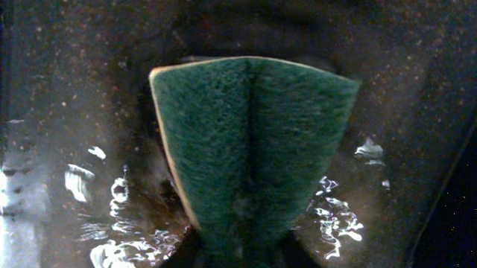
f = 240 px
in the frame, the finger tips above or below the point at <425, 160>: below
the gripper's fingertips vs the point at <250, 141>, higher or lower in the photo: lower
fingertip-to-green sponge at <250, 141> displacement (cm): right: 0; up: 3; forward: 1
